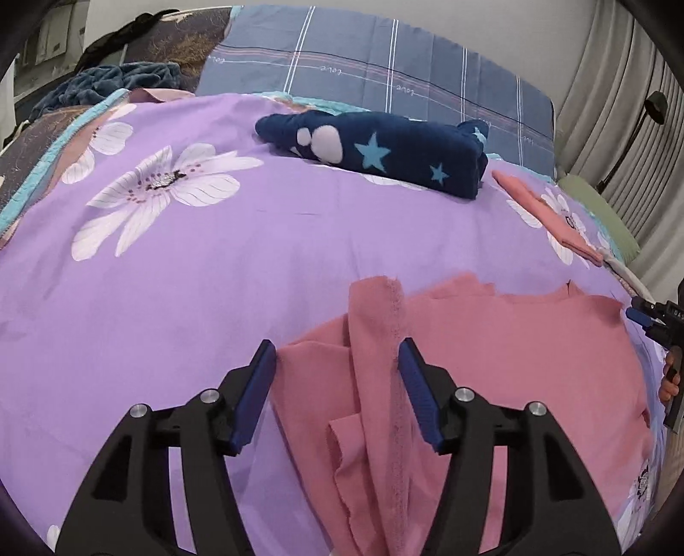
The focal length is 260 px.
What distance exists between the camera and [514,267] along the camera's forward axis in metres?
0.230

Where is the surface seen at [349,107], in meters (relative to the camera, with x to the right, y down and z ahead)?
(0.030, -0.489, 0.640)

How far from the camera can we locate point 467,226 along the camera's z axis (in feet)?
0.837

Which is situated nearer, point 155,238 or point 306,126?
point 155,238

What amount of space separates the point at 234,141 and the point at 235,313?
36.0cm

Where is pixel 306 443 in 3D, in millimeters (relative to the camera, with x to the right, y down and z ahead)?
(-15, 74, 101)

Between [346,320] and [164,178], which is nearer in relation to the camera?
[346,320]

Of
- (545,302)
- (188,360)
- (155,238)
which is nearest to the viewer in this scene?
(188,360)

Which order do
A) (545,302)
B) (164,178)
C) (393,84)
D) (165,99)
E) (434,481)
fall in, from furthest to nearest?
(393,84) > (165,99) > (164,178) > (545,302) > (434,481)

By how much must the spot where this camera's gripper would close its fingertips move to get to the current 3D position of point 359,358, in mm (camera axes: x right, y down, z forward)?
(10, 3, -8)

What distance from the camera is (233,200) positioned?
0.215 metres

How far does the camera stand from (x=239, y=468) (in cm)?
9.2

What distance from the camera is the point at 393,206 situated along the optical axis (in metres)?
0.255

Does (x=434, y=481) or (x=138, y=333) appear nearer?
(x=434, y=481)

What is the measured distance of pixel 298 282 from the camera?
0.169m

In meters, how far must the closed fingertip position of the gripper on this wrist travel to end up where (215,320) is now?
0.072

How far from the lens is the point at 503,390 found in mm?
133

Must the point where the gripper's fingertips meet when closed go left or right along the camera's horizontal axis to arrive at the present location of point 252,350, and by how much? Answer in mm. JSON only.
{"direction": "left", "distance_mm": 47}

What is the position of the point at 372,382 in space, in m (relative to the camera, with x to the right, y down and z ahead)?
(0.015, 0.048, 0.114)

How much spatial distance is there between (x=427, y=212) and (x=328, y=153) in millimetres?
192

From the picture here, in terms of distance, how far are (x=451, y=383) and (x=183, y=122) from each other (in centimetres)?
52.1

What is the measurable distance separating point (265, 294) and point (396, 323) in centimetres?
8.0

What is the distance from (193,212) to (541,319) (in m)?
0.324

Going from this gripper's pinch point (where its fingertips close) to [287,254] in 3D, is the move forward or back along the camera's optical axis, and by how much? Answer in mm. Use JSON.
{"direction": "forward", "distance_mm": 53}

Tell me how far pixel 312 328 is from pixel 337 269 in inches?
2.18

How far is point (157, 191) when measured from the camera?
23.0 centimetres

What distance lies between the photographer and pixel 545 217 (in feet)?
1.117
